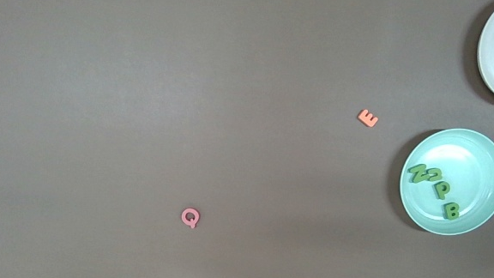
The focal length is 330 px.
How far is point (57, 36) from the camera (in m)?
0.590
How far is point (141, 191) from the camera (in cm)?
62.9
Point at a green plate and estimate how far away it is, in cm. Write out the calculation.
Pixel: (449, 201)
Opposite edges: (453, 129), (453, 234)
Size in the image = 234 - 129 = 105 px
Physical size ≈ 19.7 cm
Distance from the camera = focal length * physical size / size in the image = 330 * 19.7 / 105 = 61.9 cm
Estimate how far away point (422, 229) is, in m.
0.641
